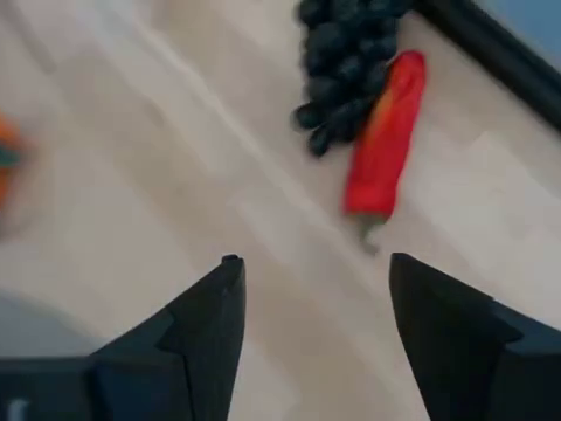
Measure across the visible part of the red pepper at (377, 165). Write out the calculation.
Physical size: about 12.2 cm
Edges: (360, 238), (406, 52)
Size in pixels = sqrt((406 - 360)^2 + (238 - 52)^2) = 192 px
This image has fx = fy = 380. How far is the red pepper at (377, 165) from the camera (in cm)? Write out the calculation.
Distance = focal length * physical size / size in pixels = 380 * 12.2 / 192 = 24.1 cm
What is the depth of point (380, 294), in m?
0.243
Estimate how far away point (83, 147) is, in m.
0.293
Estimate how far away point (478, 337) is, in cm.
6.5
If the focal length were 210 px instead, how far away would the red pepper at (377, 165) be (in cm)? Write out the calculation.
Distance = focal length * physical size / size in pixels = 210 * 12.2 / 192 = 13.3 cm
